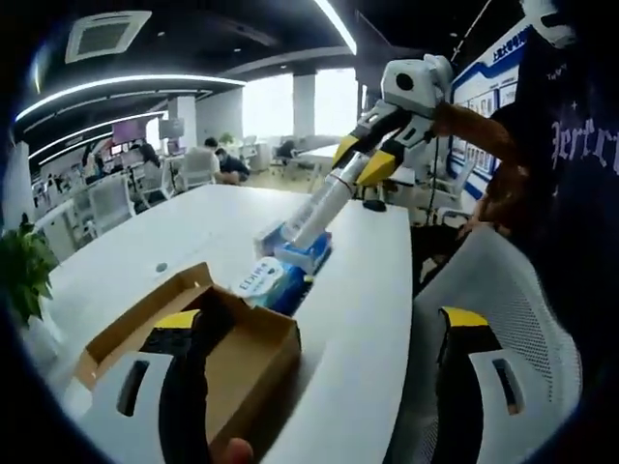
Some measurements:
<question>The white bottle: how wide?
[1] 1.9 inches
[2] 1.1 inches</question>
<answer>[2] 1.1 inches</answer>
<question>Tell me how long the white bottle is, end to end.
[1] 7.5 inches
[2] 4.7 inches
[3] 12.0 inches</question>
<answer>[2] 4.7 inches</answer>
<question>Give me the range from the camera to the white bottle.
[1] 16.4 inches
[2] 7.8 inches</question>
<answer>[2] 7.8 inches</answer>
